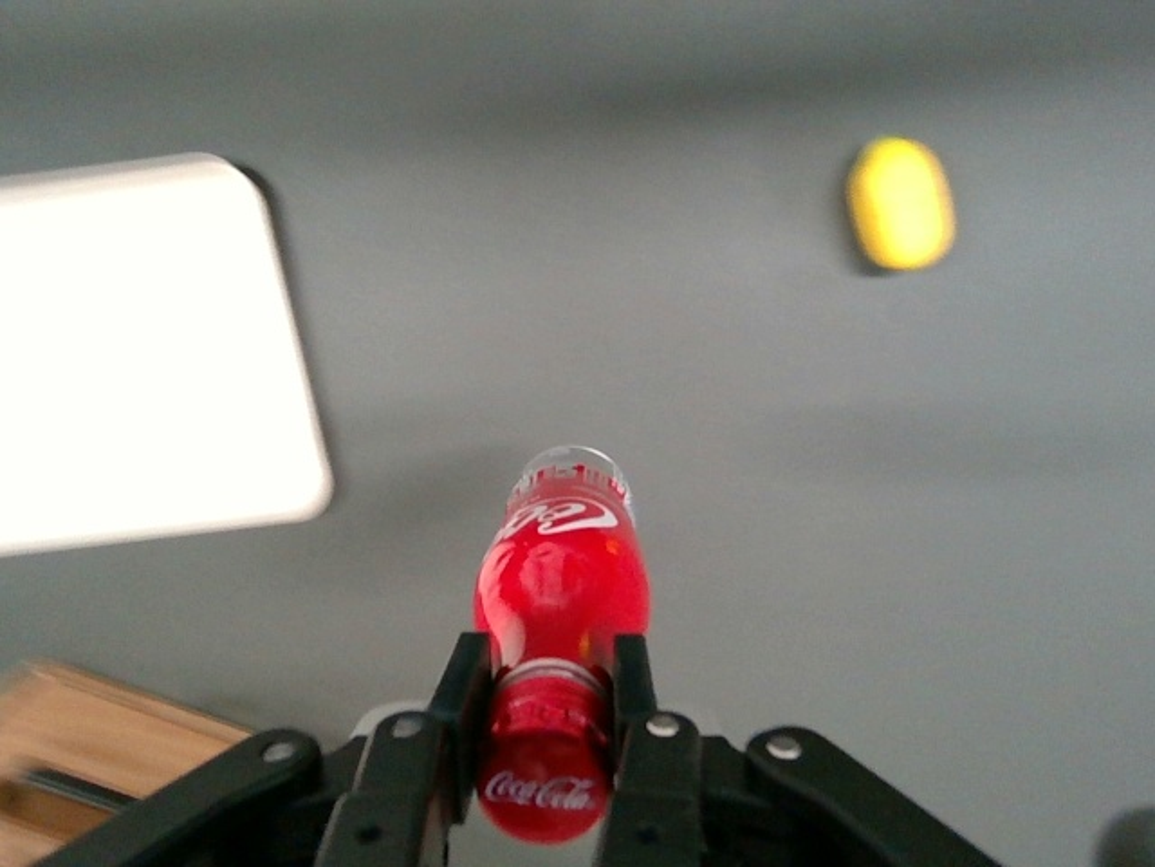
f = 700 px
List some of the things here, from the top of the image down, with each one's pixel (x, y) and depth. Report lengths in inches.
- yellow oval object: [901, 210]; 17.3 in
- white rectangular board: [154, 382]; 20.3 in
- wooden box: [78, 725]; 21.4 in

